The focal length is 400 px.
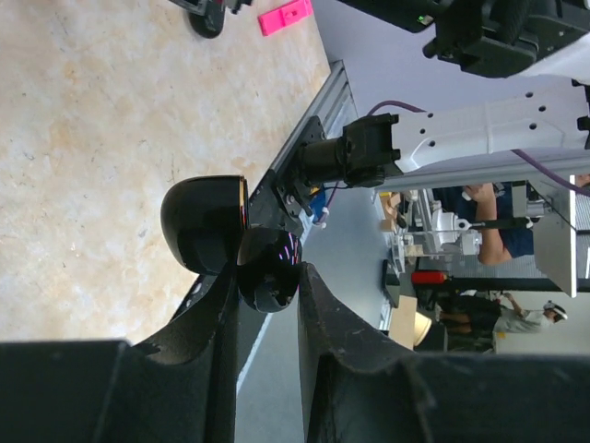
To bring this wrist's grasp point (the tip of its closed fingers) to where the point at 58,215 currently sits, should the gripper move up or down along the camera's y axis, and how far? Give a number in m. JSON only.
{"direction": "up", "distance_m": 0.023}

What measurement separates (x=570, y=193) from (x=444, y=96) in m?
0.410

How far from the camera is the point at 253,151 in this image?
497 mm

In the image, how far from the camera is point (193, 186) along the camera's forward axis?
0.436 feet

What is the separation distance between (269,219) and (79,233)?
0.880 ft

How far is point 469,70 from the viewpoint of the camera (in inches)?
10.23

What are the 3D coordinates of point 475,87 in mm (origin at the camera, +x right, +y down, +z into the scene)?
(336, -251, 761)

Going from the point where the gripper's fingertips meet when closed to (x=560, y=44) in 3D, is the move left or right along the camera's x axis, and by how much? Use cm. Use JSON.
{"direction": "right", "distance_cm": 17.5}

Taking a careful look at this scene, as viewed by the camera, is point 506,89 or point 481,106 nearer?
point 481,106

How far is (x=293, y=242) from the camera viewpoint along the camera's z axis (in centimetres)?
13.8

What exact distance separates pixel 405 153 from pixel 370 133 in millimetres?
52

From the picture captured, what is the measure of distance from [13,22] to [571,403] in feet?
1.067

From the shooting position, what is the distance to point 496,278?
4.237m

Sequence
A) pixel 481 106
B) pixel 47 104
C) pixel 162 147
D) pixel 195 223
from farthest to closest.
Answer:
1. pixel 481 106
2. pixel 162 147
3. pixel 47 104
4. pixel 195 223

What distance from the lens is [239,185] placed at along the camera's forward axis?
13.2 cm

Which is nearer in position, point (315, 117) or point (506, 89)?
point (315, 117)

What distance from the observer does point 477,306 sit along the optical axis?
4.678 m

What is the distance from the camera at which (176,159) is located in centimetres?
37.2

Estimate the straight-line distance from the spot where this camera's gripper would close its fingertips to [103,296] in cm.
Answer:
20.1

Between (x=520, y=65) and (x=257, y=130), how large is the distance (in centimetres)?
31.4

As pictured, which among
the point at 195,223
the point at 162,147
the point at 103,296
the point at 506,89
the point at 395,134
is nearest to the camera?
the point at 195,223

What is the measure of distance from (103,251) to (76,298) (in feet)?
0.130

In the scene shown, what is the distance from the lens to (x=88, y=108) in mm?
288

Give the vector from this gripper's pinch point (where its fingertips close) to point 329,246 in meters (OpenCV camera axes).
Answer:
(0.067, 0.024, 0.533)

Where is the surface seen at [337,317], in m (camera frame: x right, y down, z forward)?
(0.010, 0.023, 0.096)

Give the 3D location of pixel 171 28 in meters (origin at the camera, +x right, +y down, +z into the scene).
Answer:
(-0.119, -0.186, 0.374)

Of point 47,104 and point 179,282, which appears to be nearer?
point 47,104
